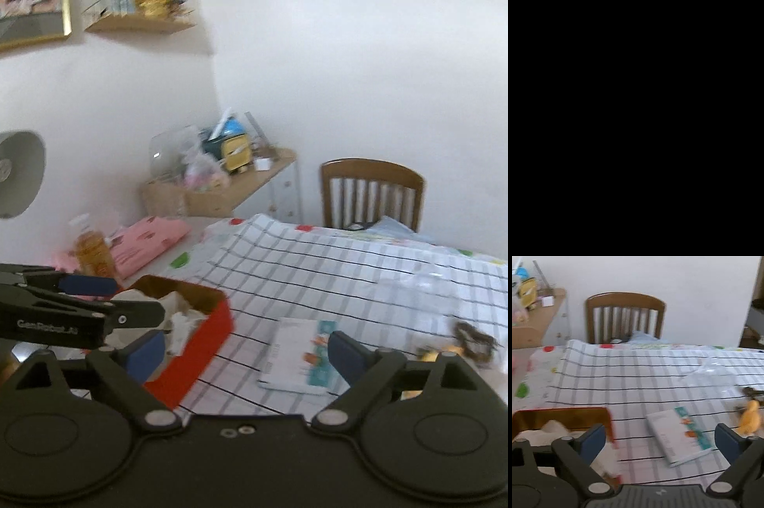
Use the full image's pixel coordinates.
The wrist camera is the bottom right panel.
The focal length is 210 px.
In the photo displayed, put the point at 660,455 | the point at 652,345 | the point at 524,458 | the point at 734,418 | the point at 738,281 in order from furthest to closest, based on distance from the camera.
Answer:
the point at 738,281 → the point at 652,345 → the point at 734,418 → the point at 660,455 → the point at 524,458

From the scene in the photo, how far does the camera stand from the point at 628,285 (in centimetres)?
115.2

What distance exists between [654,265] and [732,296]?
612mm

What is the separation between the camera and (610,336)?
126.8cm

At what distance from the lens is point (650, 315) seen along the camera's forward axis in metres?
1.191

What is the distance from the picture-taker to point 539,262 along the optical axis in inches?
37.82

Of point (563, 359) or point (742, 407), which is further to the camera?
point (563, 359)

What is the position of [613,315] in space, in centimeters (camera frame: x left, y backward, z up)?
(15.5, -120.3, 39.4)

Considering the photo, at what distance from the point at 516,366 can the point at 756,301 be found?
3334 millimetres

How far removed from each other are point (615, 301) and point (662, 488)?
1.175 m

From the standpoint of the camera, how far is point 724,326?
1.425m

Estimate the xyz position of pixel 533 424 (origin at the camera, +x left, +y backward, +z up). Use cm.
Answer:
(19.5, -34.7, -7.9)

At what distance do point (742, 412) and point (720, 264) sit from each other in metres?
1.124

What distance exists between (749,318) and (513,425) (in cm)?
340.4

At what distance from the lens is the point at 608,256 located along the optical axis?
1.025m

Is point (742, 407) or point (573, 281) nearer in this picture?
point (742, 407)

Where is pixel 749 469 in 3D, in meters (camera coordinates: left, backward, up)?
(-0.041, -0.066, -0.034)

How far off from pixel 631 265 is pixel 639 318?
32.8 cm

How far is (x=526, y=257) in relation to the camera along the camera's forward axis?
0.923 meters

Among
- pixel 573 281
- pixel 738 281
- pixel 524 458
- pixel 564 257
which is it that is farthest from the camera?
pixel 738 281

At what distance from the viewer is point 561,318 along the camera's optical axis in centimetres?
97.0

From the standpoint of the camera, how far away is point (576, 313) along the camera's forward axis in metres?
1.205

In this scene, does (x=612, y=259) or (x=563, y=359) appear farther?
(x=612, y=259)
